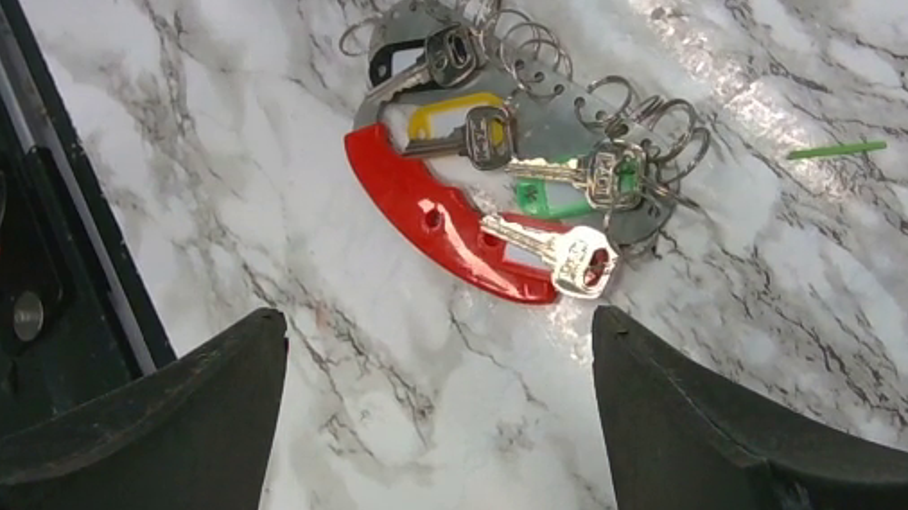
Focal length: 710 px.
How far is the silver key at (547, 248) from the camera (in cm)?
27.1
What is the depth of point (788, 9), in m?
0.233
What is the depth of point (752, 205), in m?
0.234
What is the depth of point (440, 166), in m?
0.295
